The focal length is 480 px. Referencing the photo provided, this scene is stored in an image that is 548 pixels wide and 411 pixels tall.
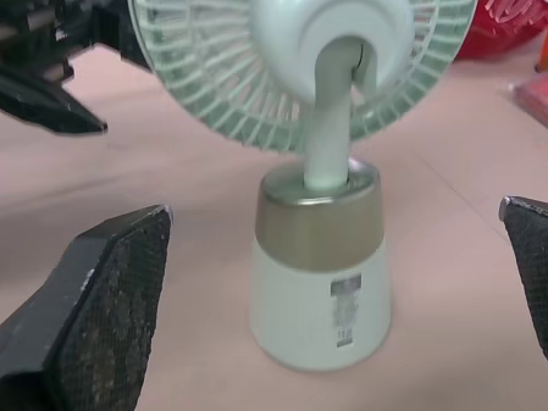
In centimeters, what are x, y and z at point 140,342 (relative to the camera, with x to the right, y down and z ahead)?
(-2.2, 2.3, 8.3)

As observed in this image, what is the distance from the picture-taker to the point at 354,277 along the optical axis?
0.221m

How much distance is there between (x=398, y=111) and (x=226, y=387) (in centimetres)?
15.8

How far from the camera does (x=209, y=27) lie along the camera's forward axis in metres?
0.173

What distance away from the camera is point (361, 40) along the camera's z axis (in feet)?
0.527

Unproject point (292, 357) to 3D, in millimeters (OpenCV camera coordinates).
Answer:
(10, 77, 246)

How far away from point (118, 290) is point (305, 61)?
0.107m

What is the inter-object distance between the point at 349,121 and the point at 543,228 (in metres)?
0.121

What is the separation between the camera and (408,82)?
20.1 centimetres

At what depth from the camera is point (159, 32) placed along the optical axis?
17.4cm

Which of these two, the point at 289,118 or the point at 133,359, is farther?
the point at 289,118

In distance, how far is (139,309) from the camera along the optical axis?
8.3cm

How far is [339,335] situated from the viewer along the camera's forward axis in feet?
0.772

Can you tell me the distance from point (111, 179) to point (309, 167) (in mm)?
221

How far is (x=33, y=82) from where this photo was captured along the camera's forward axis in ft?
0.797

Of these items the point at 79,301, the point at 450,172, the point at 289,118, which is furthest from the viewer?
the point at 450,172

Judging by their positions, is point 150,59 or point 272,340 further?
point 272,340

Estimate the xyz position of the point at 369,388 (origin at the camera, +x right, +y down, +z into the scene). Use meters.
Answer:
(0.047, 0.091, 0.240)

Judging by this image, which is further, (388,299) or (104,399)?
(388,299)

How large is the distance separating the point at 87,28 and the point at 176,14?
0.495 ft

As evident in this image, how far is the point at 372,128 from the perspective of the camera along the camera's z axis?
21.1 centimetres

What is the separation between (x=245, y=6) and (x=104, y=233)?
0.114m

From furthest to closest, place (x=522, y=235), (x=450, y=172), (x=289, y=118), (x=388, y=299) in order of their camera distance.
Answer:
(x=450, y=172) → (x=388, y=299) → (x=289, y=118) → (x=522, y=235)
